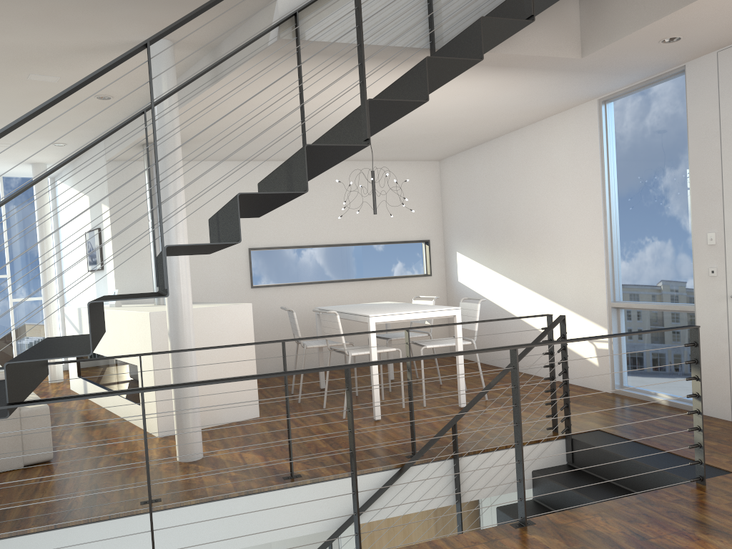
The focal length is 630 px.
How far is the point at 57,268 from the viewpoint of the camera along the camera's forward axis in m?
7.89

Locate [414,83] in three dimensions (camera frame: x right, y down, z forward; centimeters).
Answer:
(19, -81, 249)

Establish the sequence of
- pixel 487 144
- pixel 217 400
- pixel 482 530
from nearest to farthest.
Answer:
1. pixel 482 530
2. pixel 217 400
3. pixel 487 144

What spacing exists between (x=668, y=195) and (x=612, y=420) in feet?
5.05

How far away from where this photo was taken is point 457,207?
267 inches

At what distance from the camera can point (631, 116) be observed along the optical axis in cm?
447

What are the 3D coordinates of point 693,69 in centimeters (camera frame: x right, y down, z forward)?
(201, -135, 388)

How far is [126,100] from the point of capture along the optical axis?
472 centimetres

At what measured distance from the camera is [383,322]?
4384mm

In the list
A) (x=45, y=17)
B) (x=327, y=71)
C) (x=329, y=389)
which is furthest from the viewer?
(x=329, y=389)

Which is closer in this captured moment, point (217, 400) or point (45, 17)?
point (45, 17)

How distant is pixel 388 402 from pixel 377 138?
7.72ft

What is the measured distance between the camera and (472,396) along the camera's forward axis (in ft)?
16.2

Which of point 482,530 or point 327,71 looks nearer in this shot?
point 482,530

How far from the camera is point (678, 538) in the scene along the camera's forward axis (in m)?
2.30

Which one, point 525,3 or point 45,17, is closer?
point 525,3

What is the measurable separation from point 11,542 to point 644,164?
4308mm

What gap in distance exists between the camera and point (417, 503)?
340 centimetres

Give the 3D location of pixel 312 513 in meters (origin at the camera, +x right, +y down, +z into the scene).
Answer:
(-0.27, 1.12, 3.20)

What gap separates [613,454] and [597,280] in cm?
180

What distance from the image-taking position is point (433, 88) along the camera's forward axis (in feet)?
9.25

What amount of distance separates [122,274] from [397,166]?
3.07 metres

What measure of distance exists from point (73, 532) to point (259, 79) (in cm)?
259
